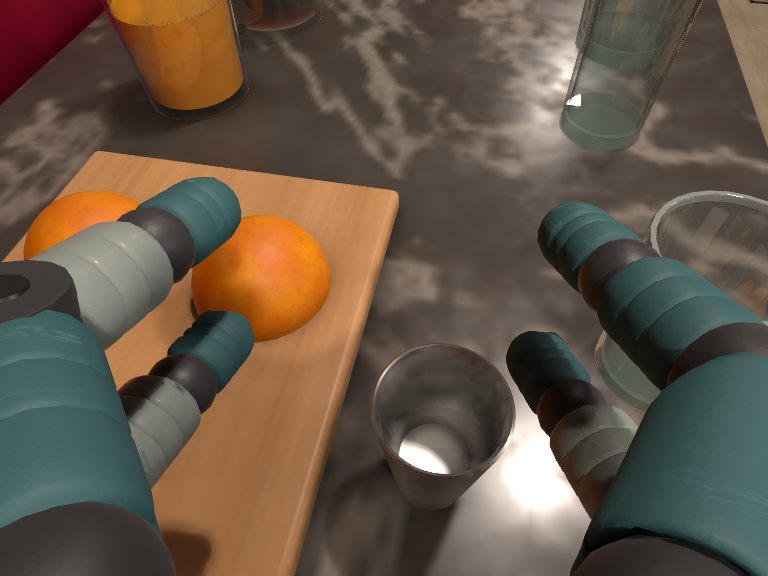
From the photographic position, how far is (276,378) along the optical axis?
0.25m

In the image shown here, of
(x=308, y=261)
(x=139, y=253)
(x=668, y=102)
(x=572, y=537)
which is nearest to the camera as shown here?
(x=139, y=253)

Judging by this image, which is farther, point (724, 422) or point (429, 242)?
point (429, 242)

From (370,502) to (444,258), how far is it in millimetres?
148

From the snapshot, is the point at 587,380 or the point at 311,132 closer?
the point at 587,380

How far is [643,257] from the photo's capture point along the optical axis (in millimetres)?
93

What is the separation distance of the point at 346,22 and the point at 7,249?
34.7 centimetres

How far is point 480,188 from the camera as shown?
0.35 meters

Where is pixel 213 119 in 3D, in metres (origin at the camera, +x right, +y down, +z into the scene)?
(-0.134, -0.133, 0.400)

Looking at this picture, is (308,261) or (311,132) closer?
(308,261)

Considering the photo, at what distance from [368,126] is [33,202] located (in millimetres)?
242

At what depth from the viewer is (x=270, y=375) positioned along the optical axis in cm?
24.9

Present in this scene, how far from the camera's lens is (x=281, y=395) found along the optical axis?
0.24 m

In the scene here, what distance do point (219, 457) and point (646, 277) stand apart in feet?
0.65

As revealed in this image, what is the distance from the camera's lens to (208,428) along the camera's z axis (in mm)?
234

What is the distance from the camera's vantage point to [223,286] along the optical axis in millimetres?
247

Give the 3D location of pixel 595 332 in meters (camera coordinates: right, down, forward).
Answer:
(0.116, 0.024, 0.278)

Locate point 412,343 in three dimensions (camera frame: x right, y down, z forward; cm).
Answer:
(1.6, 3.0, 27.6)

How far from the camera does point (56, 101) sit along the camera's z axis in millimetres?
420

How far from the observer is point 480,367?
0.616 feet

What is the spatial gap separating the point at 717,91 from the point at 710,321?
0.43m

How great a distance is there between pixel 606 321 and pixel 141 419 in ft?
0.30

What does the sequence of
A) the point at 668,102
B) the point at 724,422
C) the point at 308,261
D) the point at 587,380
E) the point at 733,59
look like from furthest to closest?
the point at 733,59
the point at 668,102
the point at 308,261
the point at 587,380
the point at 724,422
